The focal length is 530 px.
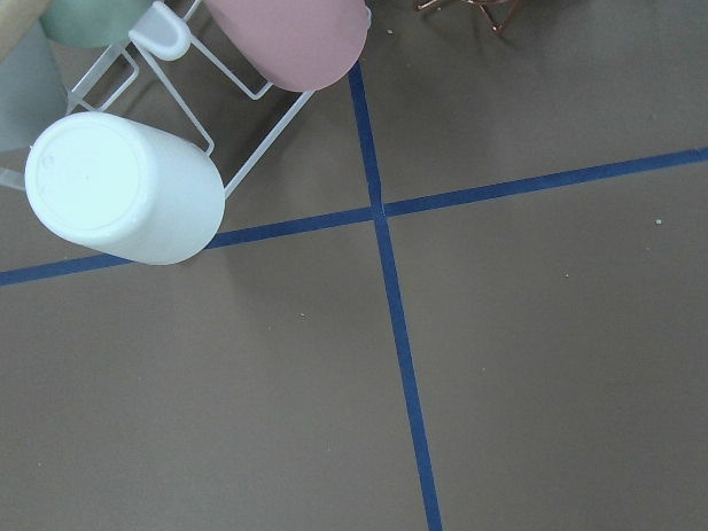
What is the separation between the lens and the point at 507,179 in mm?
383

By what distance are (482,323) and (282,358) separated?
0.145 m

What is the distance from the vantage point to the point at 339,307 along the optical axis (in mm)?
383

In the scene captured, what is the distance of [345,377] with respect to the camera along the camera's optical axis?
0.382 meters

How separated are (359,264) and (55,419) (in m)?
0.247

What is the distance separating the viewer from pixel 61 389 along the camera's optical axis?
0.386m

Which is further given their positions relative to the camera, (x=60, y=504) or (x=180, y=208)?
(x=60, y=504)

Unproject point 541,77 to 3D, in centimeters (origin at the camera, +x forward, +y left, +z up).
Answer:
(38.3, -13.4, 13.5)

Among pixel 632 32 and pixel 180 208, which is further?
pixel 632 32

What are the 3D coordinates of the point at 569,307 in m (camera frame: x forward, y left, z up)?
(0.380, -0.154, -0.030)

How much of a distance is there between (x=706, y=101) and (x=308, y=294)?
1.044 ft

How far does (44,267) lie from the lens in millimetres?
388

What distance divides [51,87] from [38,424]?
240 millimetres

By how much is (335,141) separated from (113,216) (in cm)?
19.5

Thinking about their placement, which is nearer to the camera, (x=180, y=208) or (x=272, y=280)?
(x=180, y=208)

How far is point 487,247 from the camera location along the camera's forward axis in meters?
0.382

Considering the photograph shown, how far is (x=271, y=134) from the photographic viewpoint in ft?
1.240

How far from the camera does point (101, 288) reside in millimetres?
387

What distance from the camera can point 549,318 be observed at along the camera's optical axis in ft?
1.248

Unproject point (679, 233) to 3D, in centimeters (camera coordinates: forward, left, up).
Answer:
(38.0, -23.3, 2.3)

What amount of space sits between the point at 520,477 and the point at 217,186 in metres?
0.288
